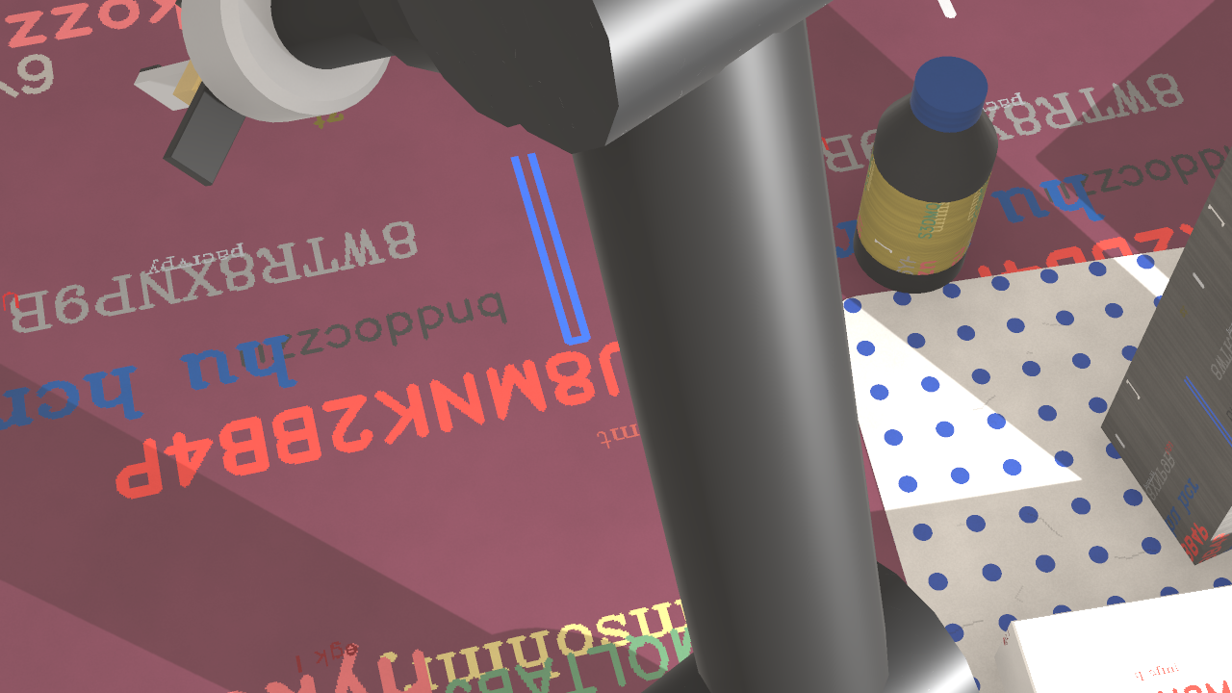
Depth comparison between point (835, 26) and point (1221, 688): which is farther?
Point (835, 26).
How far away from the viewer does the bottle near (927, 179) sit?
31.6 inches.
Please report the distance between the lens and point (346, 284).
34.2 inches.
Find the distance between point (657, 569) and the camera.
31.3 inches.
